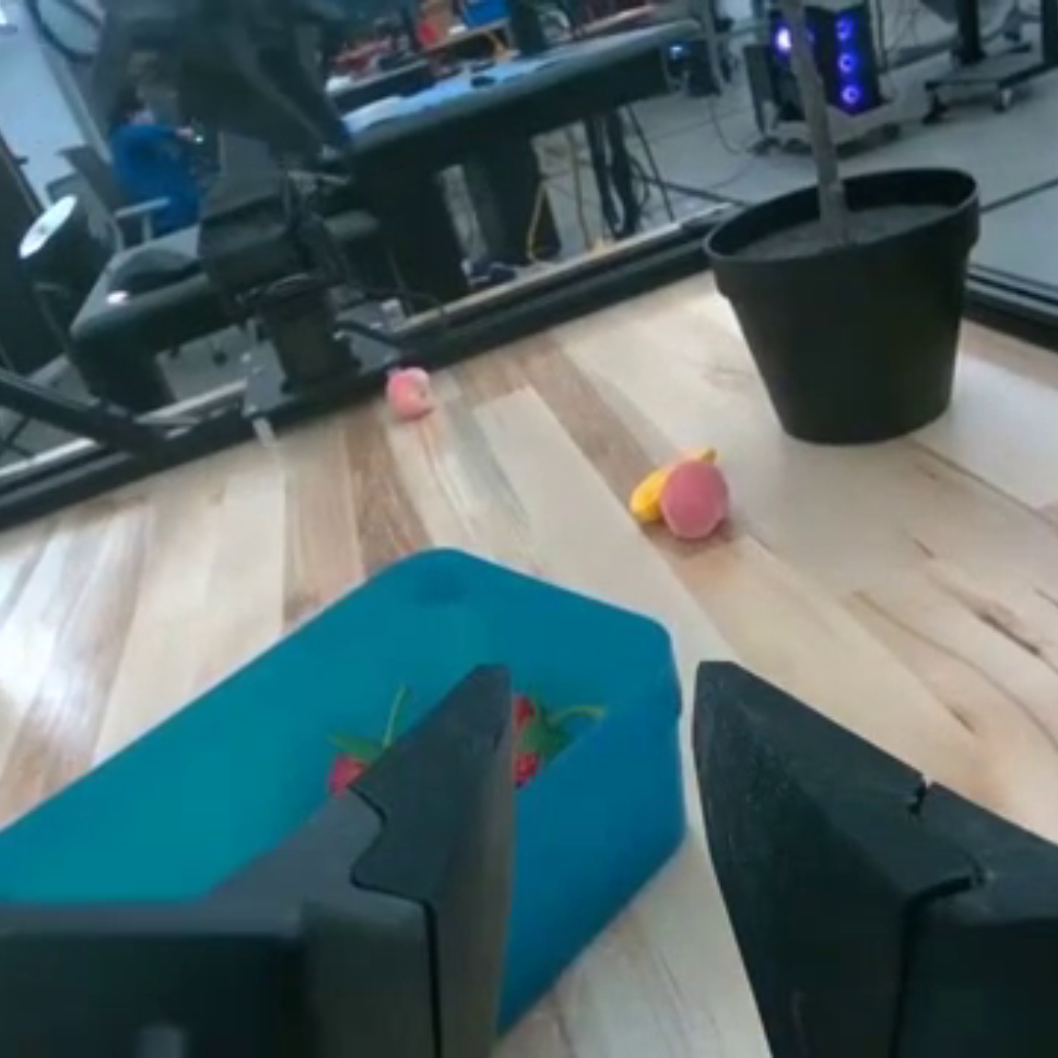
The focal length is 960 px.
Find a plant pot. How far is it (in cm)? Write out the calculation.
Location: (847, 310)
Edges: (745, 337), (963, 286)
Size in the image = sqrt((963 - 745)**2 + (337 - 286)**2) = 224 px
True size ~ 9.5 cm
Distance from the camera = focal length * true size / size in the image = 960 * 9.5 / 224 = 40.7 cm
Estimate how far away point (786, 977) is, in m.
0.08
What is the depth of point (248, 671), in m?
0.30
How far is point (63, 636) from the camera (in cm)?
53.0
